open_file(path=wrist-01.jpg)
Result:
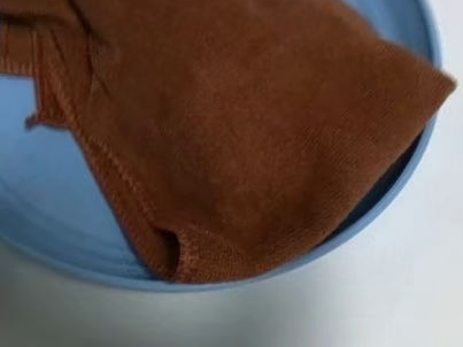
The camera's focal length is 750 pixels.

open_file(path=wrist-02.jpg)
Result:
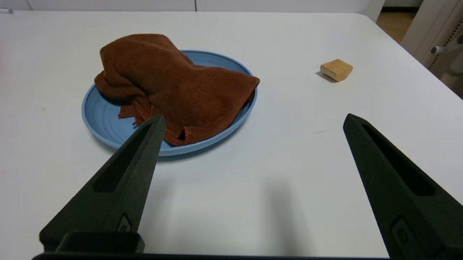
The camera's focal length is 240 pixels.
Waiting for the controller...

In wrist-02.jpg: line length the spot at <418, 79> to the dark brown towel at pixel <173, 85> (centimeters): 35.8
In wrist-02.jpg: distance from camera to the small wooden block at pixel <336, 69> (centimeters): 33.0
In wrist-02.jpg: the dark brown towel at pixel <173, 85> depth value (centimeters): 23.9
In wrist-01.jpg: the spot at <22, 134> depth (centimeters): 26.7
